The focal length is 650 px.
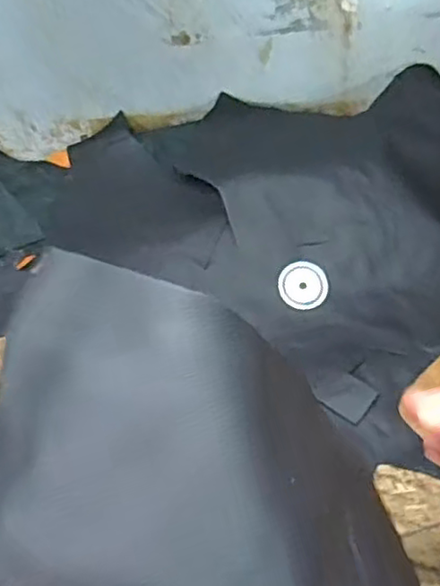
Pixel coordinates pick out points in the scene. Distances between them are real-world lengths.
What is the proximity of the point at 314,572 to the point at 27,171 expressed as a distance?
0.54 m

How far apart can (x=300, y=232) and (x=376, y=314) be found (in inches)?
3.62

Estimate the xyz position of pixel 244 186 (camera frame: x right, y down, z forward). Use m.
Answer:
(0.022, -0.087, 0.540)

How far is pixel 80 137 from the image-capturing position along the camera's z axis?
0.66m

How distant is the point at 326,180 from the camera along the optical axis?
54.8 cm

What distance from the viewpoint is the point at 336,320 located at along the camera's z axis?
519 millimetres

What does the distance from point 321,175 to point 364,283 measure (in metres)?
0.10

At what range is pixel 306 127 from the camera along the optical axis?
0.62 meters

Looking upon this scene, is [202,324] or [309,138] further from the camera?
[309,138]

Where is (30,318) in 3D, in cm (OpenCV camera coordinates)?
(-5.7, 0.8, 20.7)

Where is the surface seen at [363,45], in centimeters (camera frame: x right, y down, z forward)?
(13.6, -23.2, 60.8)

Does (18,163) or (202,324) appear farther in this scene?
(18,163)

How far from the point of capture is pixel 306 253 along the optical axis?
53.7cm

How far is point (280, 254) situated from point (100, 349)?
1.164ft

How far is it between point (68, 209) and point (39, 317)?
0.41m

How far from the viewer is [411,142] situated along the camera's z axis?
582mm

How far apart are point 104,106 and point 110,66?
41 mm

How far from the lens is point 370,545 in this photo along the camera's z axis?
0.728 ft

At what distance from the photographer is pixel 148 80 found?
0.62 meters

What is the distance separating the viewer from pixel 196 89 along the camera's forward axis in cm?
62.7
